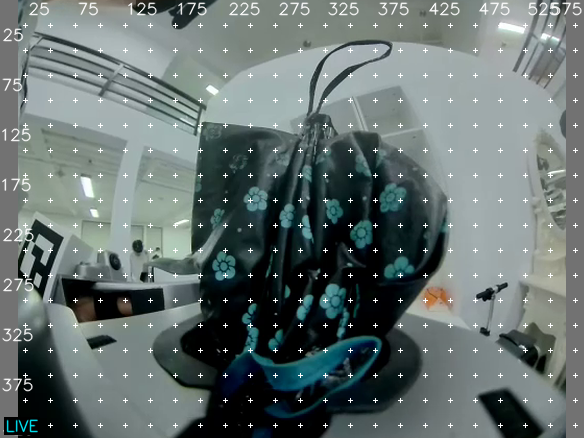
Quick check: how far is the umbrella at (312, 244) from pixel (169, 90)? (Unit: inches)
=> It comes to 161.7 in.
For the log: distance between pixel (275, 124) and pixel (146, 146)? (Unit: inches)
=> They're about 81.2 in apart.
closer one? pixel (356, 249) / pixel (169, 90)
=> Pixel (356, 249) is in front.
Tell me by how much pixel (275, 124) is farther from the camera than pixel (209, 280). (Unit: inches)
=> by 43.3 in
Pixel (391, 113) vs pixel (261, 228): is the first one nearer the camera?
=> no
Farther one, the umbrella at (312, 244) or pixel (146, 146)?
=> Probably pixel (146, 146).
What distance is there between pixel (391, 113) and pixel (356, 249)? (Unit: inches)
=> Roughly 51.2 in in a straight line.
